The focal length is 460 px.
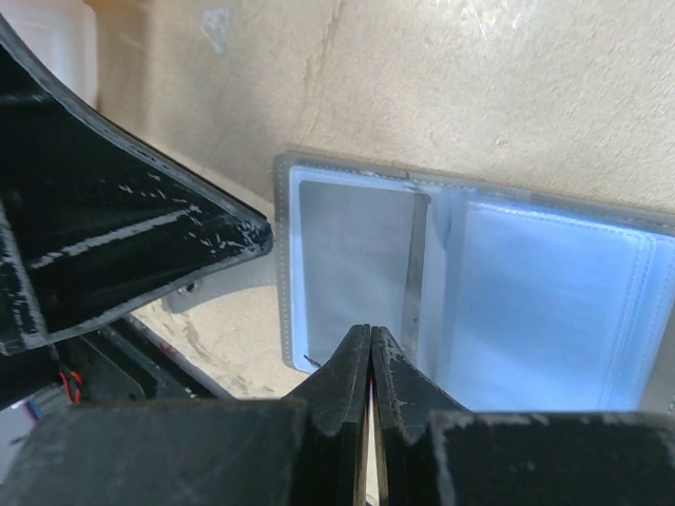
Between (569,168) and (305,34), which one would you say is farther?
(305,34)

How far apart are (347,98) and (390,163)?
0.03 m

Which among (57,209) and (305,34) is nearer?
(57,209)

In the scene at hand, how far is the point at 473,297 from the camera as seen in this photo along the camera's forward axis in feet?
0.53

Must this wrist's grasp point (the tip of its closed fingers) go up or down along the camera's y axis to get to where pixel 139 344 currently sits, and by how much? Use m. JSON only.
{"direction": "down", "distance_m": 0.029}

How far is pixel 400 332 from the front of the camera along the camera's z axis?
184 millimetres

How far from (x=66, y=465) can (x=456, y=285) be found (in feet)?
0.48

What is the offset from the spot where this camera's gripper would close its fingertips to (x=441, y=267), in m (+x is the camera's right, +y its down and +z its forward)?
(0.027, -0.023, 0.019)

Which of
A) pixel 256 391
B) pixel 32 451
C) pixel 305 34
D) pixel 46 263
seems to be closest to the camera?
pixel 32 451

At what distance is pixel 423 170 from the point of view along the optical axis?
16.3cm

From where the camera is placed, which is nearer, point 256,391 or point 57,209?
point 57,209

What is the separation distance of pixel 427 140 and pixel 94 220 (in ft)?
0.35

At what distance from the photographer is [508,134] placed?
5.65 inches

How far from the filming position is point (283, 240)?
0.21m

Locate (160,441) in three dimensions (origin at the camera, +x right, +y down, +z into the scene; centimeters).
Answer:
(-1.2, 1.3, 3.2)

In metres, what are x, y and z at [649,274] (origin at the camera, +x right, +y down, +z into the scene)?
(0.094, 0.006, 0.129)

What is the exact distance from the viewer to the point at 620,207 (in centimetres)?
13.3

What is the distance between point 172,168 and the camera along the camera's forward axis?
144mm

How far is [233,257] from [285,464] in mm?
142

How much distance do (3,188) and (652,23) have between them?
17.1 cm

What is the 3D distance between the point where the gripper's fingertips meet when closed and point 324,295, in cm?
5.9

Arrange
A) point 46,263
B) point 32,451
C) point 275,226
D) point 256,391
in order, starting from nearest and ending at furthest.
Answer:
point 32,451, point 46,263, point 275,226, point 256,391

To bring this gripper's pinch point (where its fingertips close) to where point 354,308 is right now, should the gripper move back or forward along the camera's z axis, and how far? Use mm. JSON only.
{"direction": "forward", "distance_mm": 47}

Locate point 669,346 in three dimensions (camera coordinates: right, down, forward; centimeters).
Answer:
(10.7, 3.0, 13.7)

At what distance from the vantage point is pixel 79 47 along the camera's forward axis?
0.648 feet

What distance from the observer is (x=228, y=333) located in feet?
0.82
